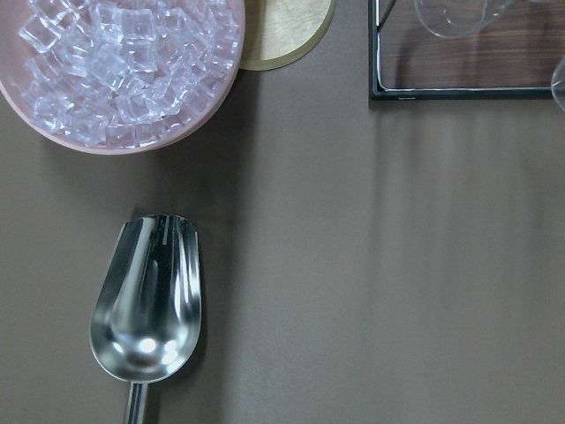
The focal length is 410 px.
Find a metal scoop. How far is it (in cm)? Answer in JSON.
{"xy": [147, 311], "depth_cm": 37.3}
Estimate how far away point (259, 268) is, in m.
0.396
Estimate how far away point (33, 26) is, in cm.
33.7
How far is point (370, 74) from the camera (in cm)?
39.2
